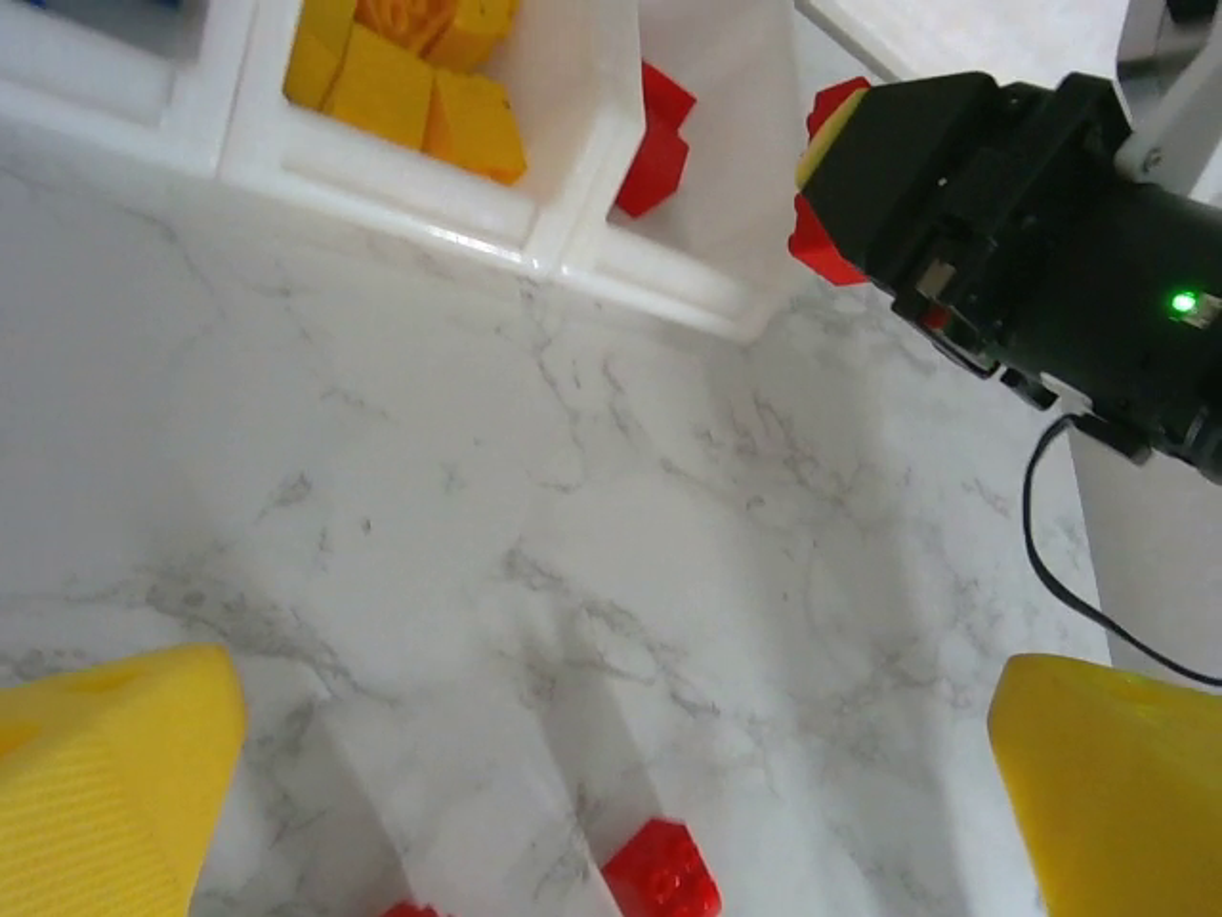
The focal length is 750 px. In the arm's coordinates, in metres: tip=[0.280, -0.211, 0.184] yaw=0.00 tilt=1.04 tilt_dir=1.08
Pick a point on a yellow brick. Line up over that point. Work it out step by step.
Yellow brick: at (379, 94)
Spot straight below the gripper: (257, 703)
Offset right in the image ≈ -0.004 m
Offset up in the image ≈ 0.205 m
Image right, in the arm's axes = (cos(yaw), sin(yaw)) = (cos(0.00), sin(0.00)) = (1.000, 0.000)
Image up, in the arm's axes = (-sin(yaw), cos(yaw)) = (0.000, 1.000)
Move = offset right * image right + offset up * image up = -0.004 * (1.000, 0.000) + 0.205 * (0.000, 1.000) = (-0.004, 0.205) m
Goal = tip + move = (0.280, -0.211) + (-0.004, 0.205) = (0.276, -0.006) m
Distance to move = sqrt((-0.004)^2 + 0.205^2) = 0.205 m
Lined up before the move (within 0.02 m)? 0.205 >= 0.02, so no
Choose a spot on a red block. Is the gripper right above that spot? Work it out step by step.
Red block: at (655, 172)
Spot straight below the gripper: (257, 703)
Offset right in the image ≈ 0.126 m
Offset up in the image ≈ 0.239 m
Image right, in the arm's axes = (cos(yaw), sin(yaw)) = (cos(0.00), sin(0.00)) = (1.000, 0.000)
Image up, in the arm's axes = (-sin(yaw), cos(yaw)) = (0.000, 1.000)
Move = offset right * image right + offset up * image up = 0.126 * (1.000, 0.000) + 0.239 * (0.000, 1.000) = (0.126, 0.239) m
Goal = tip + move = (0.280, -0.211) + (0.126, 0.239) = (0.406, 0.028) m
Distance to move = sqrt(0.126^2 + 0.239^2) = 0.270 m
Lined up (within 0.02 m)? 0.270 >= 0.02, so no
